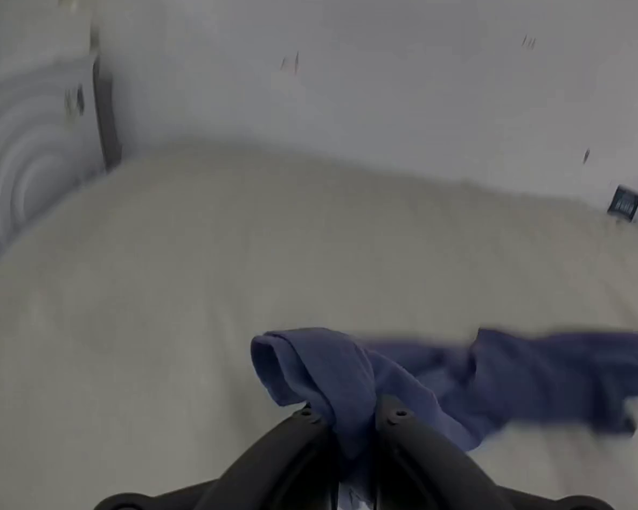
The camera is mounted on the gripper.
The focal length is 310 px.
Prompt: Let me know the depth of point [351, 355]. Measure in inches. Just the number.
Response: 4.2

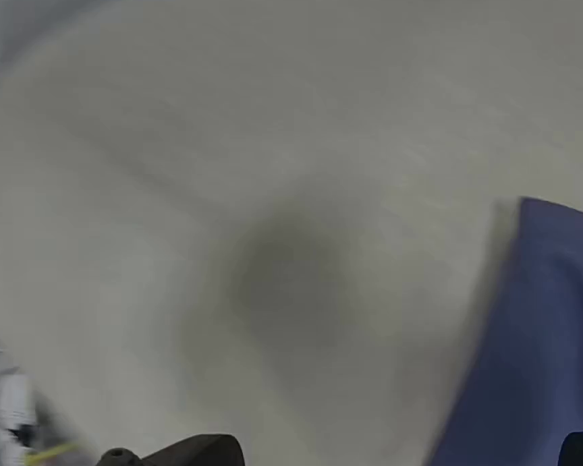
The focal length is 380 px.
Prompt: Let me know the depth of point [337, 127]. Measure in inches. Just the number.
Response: 8.6

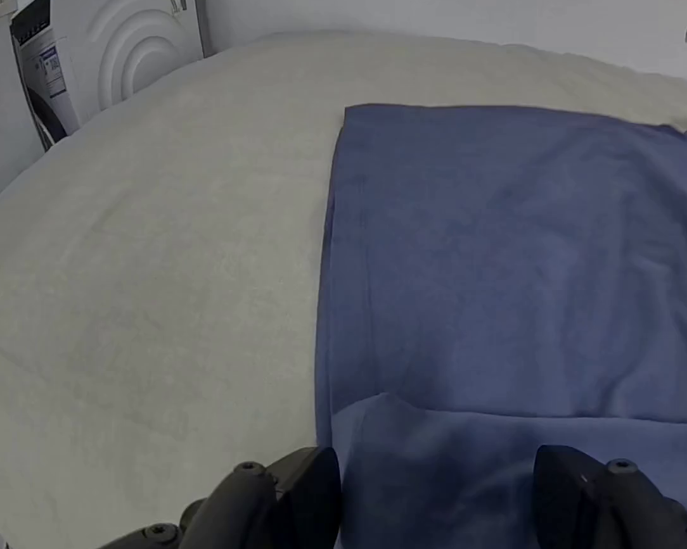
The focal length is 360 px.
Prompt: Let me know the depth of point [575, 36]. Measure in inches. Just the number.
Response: 30.6

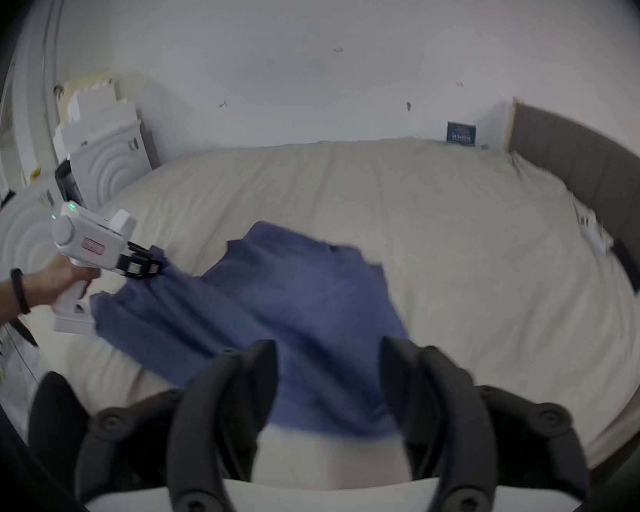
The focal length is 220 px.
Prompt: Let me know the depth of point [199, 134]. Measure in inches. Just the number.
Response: 41.9

